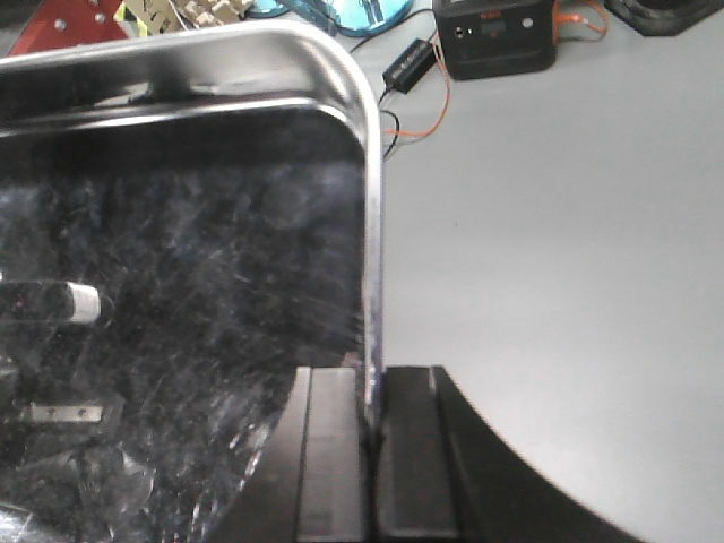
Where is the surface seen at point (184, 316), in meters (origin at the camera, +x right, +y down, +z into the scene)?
(-0.058, 0.021, 0.183)

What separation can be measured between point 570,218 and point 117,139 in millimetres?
1202

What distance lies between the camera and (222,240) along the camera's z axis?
191 millimetres

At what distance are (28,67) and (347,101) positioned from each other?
0.10m

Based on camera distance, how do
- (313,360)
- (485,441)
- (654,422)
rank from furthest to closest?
(654,422) → (313,360) → (485,441)

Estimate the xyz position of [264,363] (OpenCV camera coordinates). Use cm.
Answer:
(-3.1, 3.6, 17.8)

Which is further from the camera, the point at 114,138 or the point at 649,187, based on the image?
the point at 649,187

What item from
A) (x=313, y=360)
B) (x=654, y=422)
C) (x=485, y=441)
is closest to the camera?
(x=485, y=441)

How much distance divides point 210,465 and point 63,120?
0.14m

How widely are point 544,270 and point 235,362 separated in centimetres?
117.1

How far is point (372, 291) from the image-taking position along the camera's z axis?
0.441 ft

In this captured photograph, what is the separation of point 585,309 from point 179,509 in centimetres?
114.4

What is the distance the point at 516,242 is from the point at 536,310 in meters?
0.16

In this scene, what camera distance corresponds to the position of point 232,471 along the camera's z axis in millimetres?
175

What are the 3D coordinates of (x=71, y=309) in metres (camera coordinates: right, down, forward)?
(-0.102, 0.020, 0.198)

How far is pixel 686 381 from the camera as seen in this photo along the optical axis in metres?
1.07

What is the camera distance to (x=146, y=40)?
17.6 centimetres

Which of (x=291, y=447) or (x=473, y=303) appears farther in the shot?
(x=473, y=303)

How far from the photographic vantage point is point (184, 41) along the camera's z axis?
17.1 centimetres

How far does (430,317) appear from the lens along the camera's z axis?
1354 mm

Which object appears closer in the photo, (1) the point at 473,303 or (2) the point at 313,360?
(2) the point at 313,360

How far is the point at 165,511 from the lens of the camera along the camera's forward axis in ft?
0.56

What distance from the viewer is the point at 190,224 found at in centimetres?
19.3
